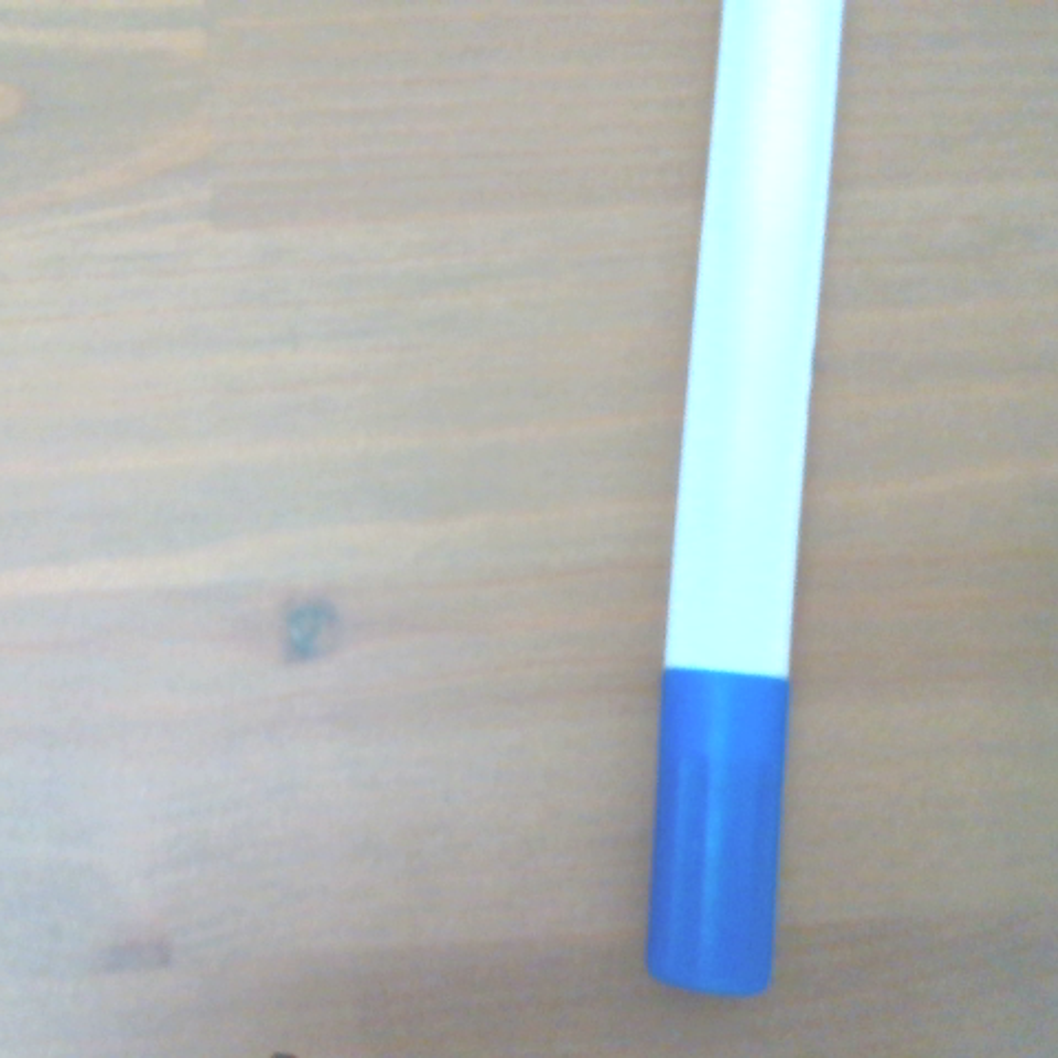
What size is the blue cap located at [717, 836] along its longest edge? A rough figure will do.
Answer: I make the blue cap located at [717, 836] about 4 centimetres.
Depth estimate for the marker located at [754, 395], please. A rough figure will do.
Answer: 17 centimetres from the camera.
